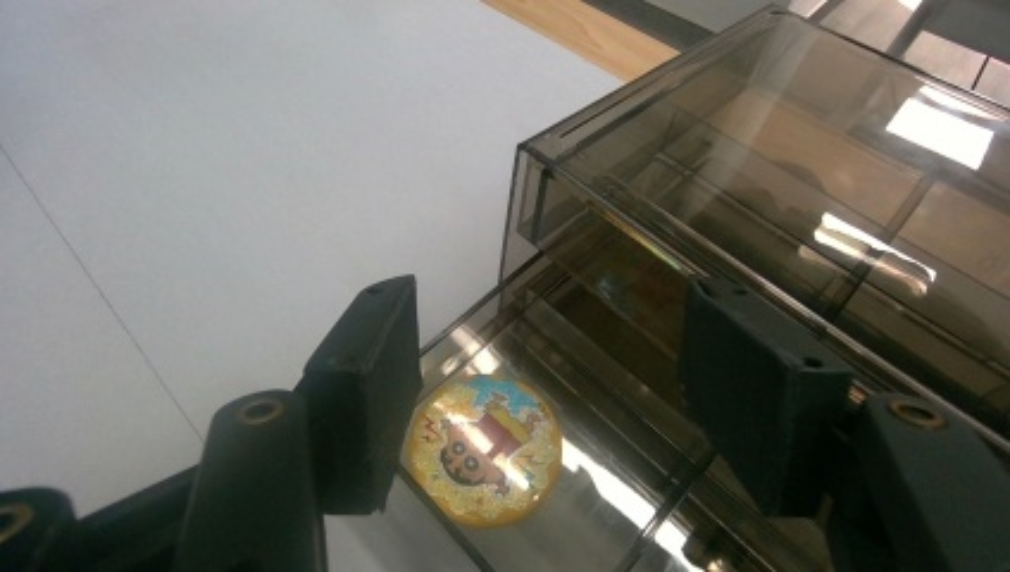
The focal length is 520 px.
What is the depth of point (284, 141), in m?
0.276
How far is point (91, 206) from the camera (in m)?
0.241
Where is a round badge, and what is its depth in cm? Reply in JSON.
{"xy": [484, 432], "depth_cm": 15.0}
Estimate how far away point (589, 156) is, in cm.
13.1
